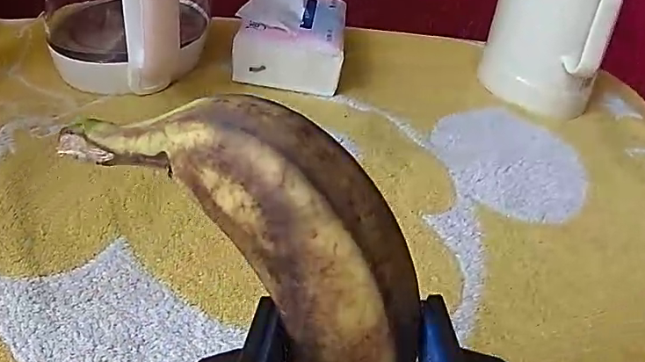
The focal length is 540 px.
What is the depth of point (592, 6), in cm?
43.8
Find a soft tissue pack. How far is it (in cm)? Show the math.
Position in the image: (290, 43)
Endpoints: (240, 17), (343, 34)
Span in the image = √((343 − 240)² + (34 − 17)²) = 104 px
True span ≈ 9.0 cm
Distance = focal length × true span / span in the image = 540 × 9.0 / 104 = 46.7 cm
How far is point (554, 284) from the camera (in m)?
0.31
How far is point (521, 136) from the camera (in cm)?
45.0
